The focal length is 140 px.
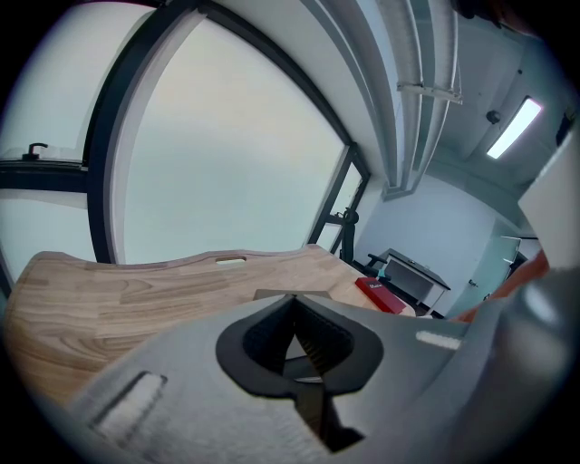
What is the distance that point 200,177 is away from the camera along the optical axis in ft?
1.929

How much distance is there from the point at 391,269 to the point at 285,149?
3040mm

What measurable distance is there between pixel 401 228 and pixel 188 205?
3345mm

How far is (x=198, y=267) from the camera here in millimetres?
369

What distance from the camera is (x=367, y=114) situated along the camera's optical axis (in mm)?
729

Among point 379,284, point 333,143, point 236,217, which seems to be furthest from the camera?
point 333,143

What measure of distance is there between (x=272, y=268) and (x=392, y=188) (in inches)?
125.04

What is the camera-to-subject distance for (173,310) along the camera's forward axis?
0.711 ft

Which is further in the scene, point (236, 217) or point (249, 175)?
point (236, 217)

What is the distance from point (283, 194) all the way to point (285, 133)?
0.434 m

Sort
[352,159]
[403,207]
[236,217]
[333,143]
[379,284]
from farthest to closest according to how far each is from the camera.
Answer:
[403,207]
[352,159]
[333,143]
[236,217]
[379,284]

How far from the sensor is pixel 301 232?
57.33 inches

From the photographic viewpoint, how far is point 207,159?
1.871 feet

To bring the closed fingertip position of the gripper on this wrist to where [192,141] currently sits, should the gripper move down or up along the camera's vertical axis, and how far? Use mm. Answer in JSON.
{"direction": "up", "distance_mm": 456}

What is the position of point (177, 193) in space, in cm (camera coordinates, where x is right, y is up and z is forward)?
(-55.2, 17.6, 54.1)

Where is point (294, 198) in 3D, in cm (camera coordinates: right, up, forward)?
(2.6, 26.8, 113.5)

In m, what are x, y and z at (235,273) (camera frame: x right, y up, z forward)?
(-0.184, -0.144, 0.423)

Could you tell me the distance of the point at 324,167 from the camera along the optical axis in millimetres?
1223

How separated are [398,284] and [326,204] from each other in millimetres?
2537

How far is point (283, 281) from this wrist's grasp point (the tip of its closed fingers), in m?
0.398

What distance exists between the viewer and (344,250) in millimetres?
1243

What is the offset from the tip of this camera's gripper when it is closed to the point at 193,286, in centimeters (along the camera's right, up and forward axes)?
(-26.5, -9.8, 19.1)

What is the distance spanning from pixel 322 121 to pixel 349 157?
534mm

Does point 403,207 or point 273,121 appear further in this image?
point 403,207

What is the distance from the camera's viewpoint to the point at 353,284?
0.649 metres

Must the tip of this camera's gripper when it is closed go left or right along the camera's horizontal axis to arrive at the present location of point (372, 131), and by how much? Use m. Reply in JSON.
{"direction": "right", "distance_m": 0.671}

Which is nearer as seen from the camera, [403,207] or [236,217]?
[236,217]
